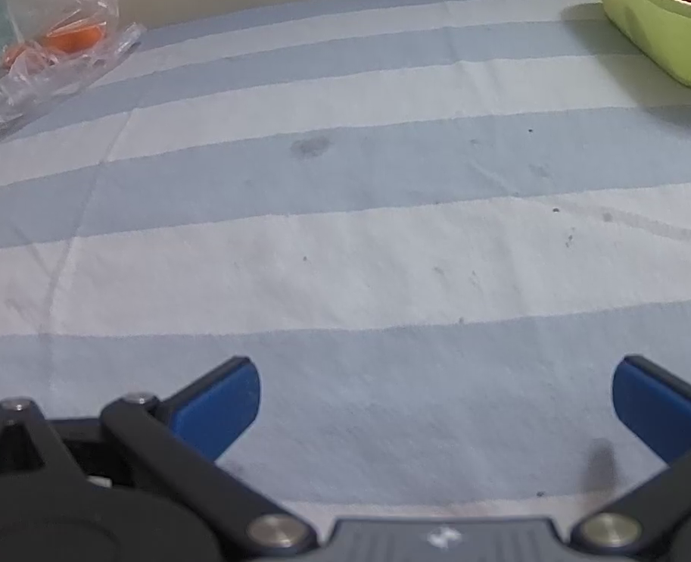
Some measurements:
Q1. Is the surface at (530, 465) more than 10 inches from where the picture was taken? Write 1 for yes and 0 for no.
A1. 0

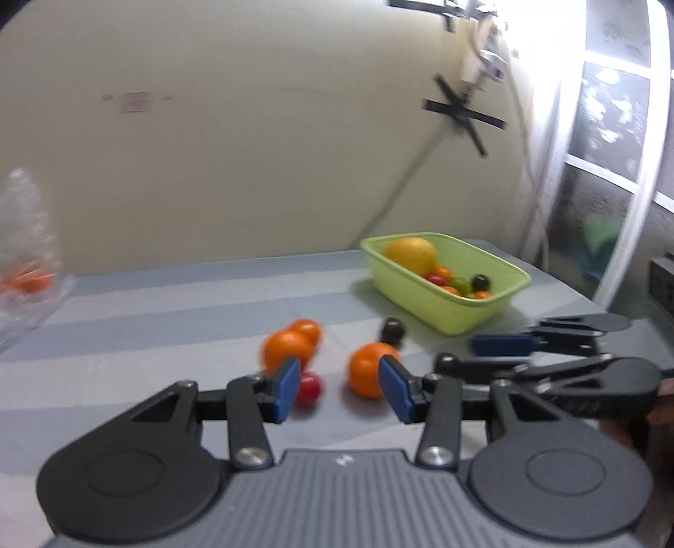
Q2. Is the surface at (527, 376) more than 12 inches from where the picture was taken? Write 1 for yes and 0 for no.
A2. 0

